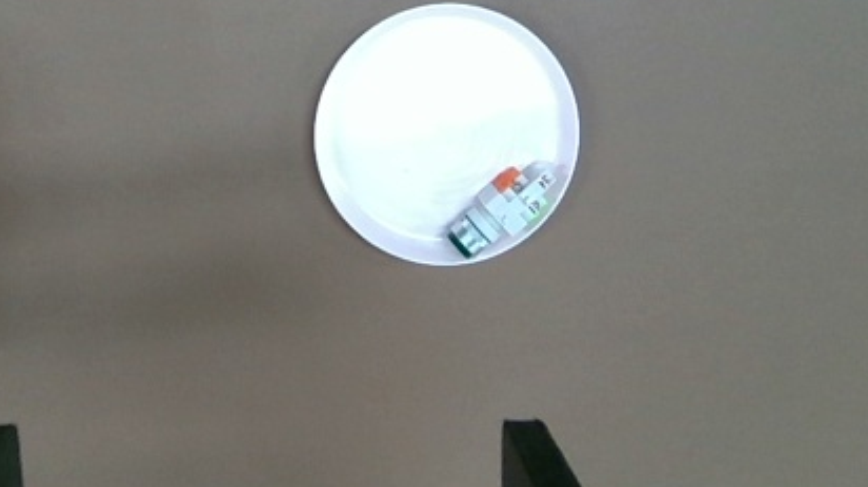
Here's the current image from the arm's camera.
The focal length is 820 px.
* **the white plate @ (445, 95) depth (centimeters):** 57.9
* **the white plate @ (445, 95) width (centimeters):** 18.4
